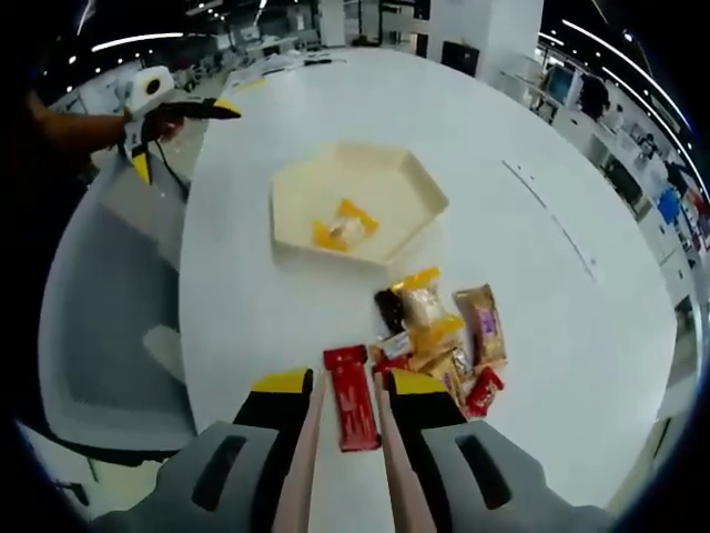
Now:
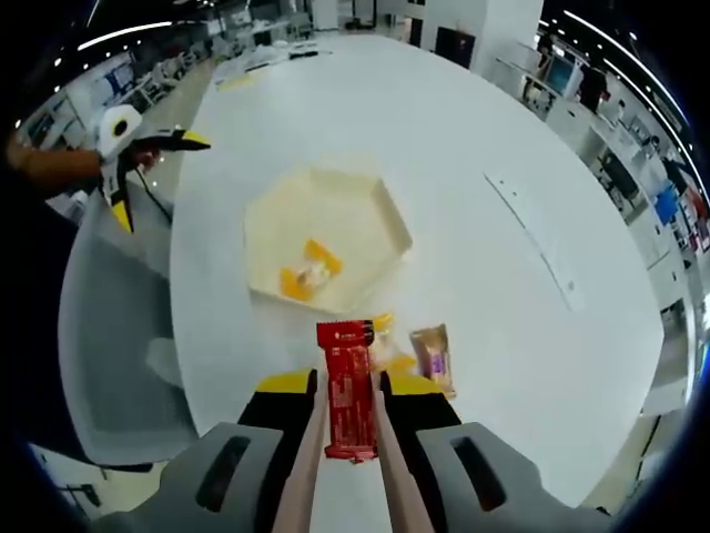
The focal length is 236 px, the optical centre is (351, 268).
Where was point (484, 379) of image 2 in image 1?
[531, 344]
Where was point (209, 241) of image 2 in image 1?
[229, 207]
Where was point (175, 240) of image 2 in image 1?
[190, 214]
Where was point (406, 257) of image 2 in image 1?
[441, 218]
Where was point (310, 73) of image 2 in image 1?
[325, 77]
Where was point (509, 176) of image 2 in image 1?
[524, 163]
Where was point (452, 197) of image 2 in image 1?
[475, 175]
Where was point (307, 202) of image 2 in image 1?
[337, 172]
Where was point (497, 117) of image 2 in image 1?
[507, 117]
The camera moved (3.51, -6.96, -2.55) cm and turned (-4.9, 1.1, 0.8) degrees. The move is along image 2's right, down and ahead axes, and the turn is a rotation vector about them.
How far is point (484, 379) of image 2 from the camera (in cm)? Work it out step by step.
In image 1: (531, 344)
Lens distortion: too large to triangulate
Depth by eye ≈ 23.0 cm
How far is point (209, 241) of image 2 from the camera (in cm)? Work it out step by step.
In image 1: (229, 207)
Lens distortion: too large to triangulate
Depth by eye ≈ 31.7 cm
